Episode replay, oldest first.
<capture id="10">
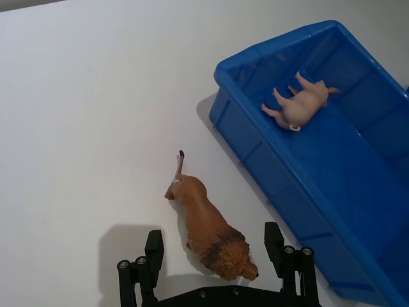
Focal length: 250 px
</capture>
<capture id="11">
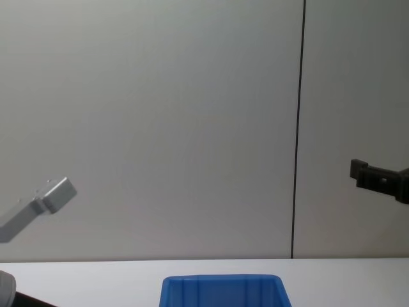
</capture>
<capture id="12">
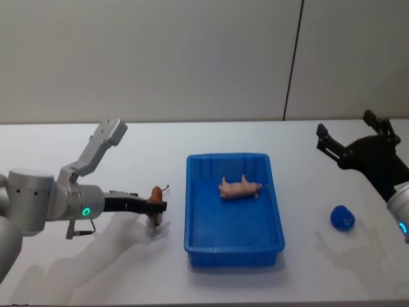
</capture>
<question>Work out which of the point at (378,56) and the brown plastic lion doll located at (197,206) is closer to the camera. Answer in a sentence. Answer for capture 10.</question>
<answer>Of the brown plastic lion doll located at (197,206) and the point at (378,56), the one nearer the lens is the brown plastic lion doll located at (197,206).</answer>
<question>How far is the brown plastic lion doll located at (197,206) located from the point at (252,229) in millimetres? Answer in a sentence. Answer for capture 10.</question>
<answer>A string stretched from the brown plastic lion doll located at (197,206) to the point at (252,229) would measure 82 mm.</answer>
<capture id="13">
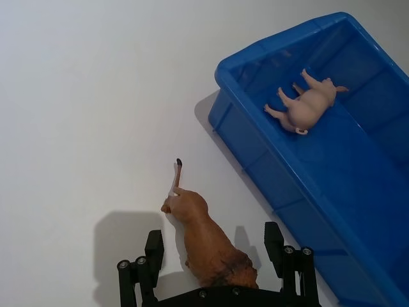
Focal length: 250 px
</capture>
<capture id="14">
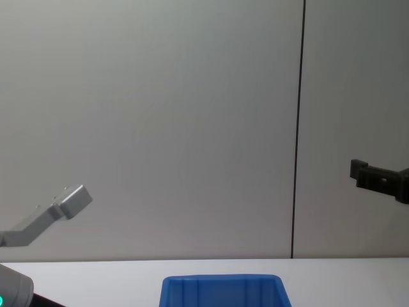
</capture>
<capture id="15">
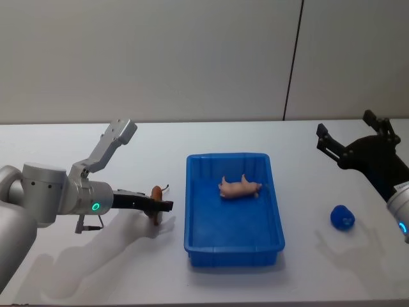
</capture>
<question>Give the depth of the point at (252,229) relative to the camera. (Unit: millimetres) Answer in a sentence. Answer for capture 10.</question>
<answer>The point at (252,229) appears at a camera distance of 236 mm.</answer>
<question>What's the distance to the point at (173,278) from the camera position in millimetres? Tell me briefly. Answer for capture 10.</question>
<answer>The camera depth at the point at (173,278) is 204 mm.</answer>
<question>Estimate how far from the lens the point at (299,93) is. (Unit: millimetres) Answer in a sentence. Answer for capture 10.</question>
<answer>Looking through the camera, the point at (299,93) is about 276 mm away.</answer>
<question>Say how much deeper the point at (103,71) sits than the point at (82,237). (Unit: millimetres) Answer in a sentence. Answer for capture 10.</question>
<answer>Measured from the camera, the point at (103,71) sits behind the point at (82,237) by 62 mm.</answer>
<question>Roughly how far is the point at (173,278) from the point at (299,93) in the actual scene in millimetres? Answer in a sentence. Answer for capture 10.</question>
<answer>From the point at (173,278) to the point at (299,93) it is 223 mm.</answer>
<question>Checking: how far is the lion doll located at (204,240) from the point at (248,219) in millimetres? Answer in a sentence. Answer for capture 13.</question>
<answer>The lion doll located at (204,240) and the point at (248,219) are 78 mm apart.</answer>
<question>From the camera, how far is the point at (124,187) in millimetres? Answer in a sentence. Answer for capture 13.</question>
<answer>The distance between the lens and the point at (124,187) is 206 mm.</answer>
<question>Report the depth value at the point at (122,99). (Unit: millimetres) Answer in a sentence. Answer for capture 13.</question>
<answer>The point at (122,99) lies at roughly 233 mm from the camera.</answer>
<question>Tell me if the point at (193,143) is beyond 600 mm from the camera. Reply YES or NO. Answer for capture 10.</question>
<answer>NO</answer>
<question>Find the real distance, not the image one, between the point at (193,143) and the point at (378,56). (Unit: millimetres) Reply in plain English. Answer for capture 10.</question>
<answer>Straight-line distance, the point at (193,143) to the point at (378,56): 345 mm.</answer>
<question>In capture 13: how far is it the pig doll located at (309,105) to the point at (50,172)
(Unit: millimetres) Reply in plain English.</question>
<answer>Straight-line distance, the pig doll located at (309,105) to the point at (50,172): 235 mm.</answer>
